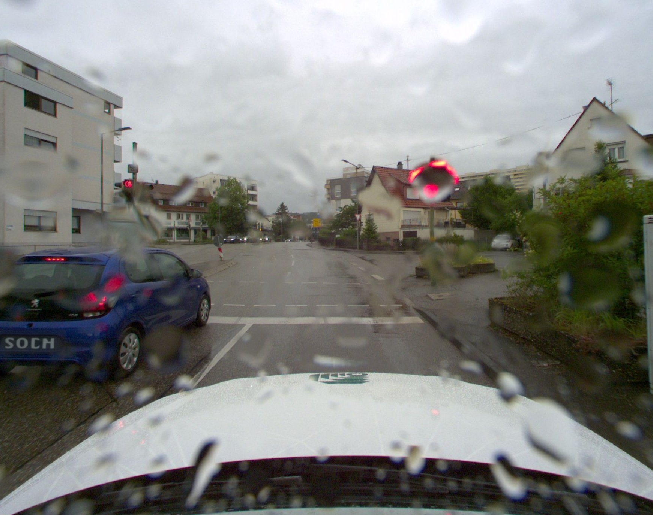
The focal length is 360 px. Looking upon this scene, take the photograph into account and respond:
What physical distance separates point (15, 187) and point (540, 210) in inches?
1276

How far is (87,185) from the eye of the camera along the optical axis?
3316 centimetres

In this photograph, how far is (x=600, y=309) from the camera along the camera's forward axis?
411 cm

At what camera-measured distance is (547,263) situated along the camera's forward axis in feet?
14.5

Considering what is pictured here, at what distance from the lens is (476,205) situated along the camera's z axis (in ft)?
142

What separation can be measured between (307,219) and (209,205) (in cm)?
2377

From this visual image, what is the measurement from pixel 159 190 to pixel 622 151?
79342mm

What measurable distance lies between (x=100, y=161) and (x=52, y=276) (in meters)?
36.8

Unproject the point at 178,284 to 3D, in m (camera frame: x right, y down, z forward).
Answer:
(-2.18, 0.38, 5.47)

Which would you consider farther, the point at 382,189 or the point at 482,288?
the point at 382,189

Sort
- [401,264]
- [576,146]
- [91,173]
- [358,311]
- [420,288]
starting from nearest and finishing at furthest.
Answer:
[358,311], [420,288], [401,264], [576,146], [91,173]

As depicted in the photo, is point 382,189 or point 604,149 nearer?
point 604,149

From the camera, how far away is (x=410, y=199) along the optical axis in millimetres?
38396

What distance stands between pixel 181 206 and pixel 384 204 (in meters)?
56.1

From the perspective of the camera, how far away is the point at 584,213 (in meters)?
3.87

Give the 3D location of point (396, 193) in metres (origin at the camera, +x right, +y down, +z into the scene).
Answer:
(7.43, -6.69, 37.94)

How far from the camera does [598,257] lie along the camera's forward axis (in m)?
3.79

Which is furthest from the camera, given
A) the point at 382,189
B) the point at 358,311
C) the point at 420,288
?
the point at 382,189

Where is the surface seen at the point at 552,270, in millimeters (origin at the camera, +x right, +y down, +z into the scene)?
(2817, 159, 4482)

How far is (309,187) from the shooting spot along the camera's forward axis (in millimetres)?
66094

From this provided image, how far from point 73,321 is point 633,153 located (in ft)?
104

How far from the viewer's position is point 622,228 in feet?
72.2

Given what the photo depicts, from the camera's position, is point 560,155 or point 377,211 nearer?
point 560,155
